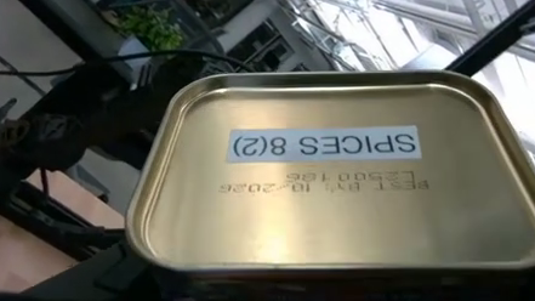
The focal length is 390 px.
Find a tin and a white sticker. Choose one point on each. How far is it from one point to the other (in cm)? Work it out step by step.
Tin: at (343, 221), depth ~ 6.8 cm
White sticker: at (371, 142), depth ~ 7.7 cm
Difference in the image plane ~ 1.5 cm
Depth difference = 7.7 - 6.8 = 0.9 cm
Total distance = sqrt(difference in the image plane**2 + depth difference**2) = sqrt(1.5**2 + 0.9**2) = 1.7 cm
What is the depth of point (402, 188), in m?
0.071
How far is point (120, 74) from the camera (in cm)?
100.4
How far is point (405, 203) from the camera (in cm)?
7.0
